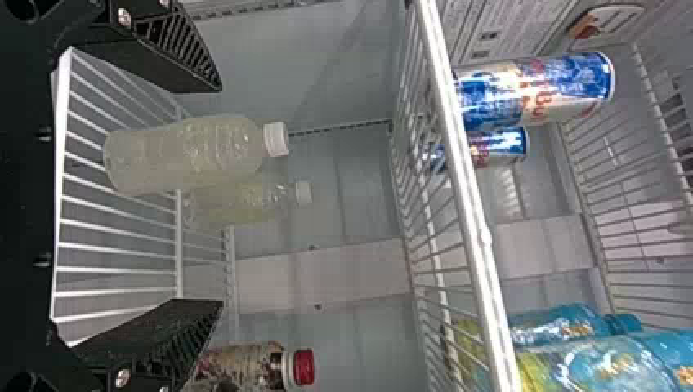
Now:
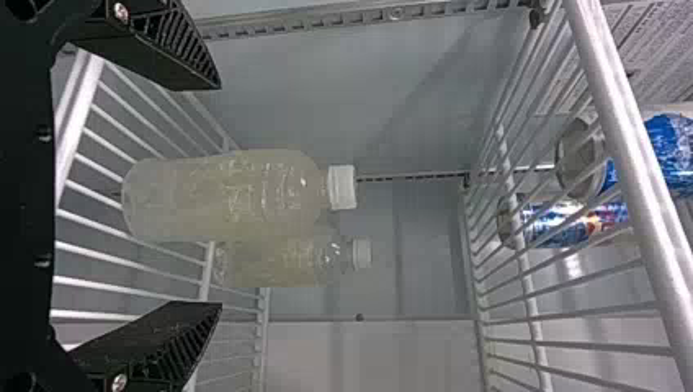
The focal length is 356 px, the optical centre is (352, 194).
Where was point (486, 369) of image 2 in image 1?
[412, 273]
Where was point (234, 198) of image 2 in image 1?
[194, 154]
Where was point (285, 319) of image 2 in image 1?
[249, 256]
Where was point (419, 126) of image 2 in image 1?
[342, 84]
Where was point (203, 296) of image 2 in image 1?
[178, 239]
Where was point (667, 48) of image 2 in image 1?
[514, 14]
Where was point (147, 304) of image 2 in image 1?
[126, 259]
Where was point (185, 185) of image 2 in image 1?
[154, 148]
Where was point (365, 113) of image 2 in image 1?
[294, 77]
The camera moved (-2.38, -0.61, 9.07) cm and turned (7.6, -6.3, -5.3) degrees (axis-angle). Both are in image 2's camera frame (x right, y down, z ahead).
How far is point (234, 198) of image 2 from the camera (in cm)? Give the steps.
Match in image 1: (194, 154)
Lens distortion: small
With the camera's turn undone = (194, 154) rotated by (-7.6, 6.3, 5.3) degrees = (242, 190)
Disparity in x = 242 - 234 = 8 px, too small to triangulate
Depth ≈ 22.1 cm
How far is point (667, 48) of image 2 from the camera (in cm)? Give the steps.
Match in image 1: (514, 14)
Lens distortion: small
With the camera's turn undone = (514, 14) rotated by (-7.6, 6.3, 5.3) degrees = (568, 78)
Disparity in x = 568 - 667 = -99 px
Pixels from centre = 568 - 352 = 216 px
Depth = (focal length * move right - pixels from centre * move ahead) / disparity = (356 * (-2.38) - 216 * 9.07) / (-99) = (-847.28 - 1959.12) / (-99) = -2806.4 / (-99) = 28.3 cm
